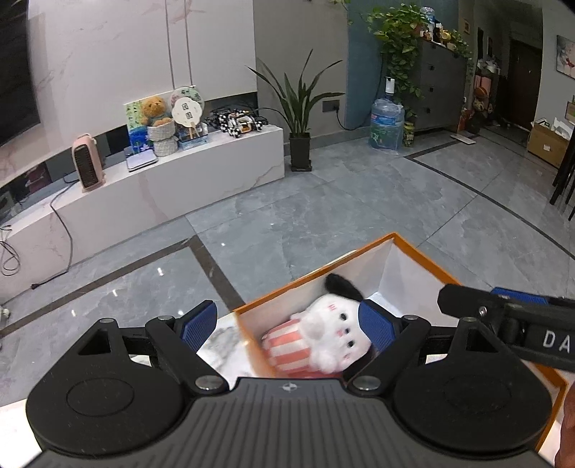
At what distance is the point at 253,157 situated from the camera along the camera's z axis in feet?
4.438

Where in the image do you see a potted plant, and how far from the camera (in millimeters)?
(300,118), 1450 millimeters

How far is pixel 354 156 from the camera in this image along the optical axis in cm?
179.7

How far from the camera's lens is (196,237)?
114.1 cm

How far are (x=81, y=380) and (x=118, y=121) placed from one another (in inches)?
56.10

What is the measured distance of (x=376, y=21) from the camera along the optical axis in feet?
4.701

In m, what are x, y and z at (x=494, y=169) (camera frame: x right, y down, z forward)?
(1.787, -0.626, 1.773)

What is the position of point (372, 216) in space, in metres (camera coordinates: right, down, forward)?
(0.396, -0.121, 1.232)

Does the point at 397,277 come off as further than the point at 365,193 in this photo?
No

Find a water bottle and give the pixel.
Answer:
(386,124)

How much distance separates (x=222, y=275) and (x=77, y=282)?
714mm

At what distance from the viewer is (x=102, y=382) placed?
0.164 ft

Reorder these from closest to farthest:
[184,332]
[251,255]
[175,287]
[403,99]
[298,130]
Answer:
[184,332] < [175,287] < [251,255] < [298,130] < [403,99]

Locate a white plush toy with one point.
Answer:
(331,333)

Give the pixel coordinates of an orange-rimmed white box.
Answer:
(413, 266)

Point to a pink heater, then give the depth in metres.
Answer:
(88, 161), 0.856 metres

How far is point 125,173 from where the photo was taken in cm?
103.2

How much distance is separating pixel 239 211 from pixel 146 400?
4.162 feet

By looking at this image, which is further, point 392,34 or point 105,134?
point 392,34

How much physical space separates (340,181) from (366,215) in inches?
14.15

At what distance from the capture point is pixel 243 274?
971 mm

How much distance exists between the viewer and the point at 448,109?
2.167 meters

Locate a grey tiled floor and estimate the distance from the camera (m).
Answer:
(323, 201), 1.337 m
